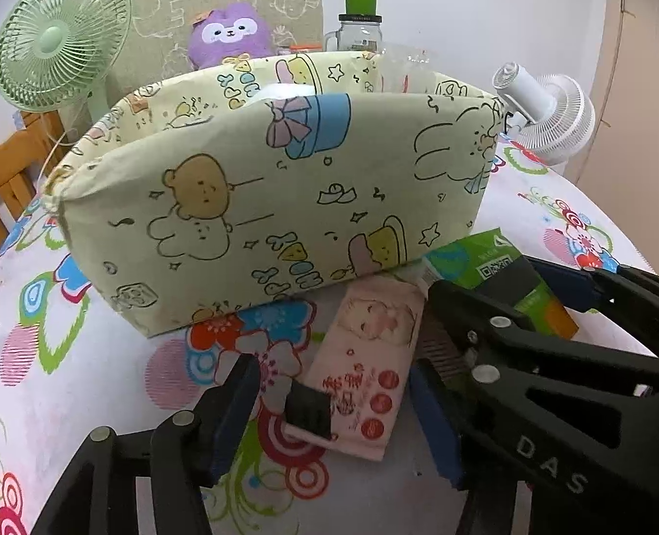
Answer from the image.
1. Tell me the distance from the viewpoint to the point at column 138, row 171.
7.3 centimetres.
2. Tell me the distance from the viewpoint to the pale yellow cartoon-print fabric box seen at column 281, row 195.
10.2 centimetres.
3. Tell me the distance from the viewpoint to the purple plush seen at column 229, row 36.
35.0 centimetres.
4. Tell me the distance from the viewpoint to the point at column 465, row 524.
4.1 centimetres.
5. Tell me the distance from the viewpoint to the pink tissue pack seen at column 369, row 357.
12.5 centimetres.
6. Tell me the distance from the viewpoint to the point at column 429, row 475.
9.4 centimetres.
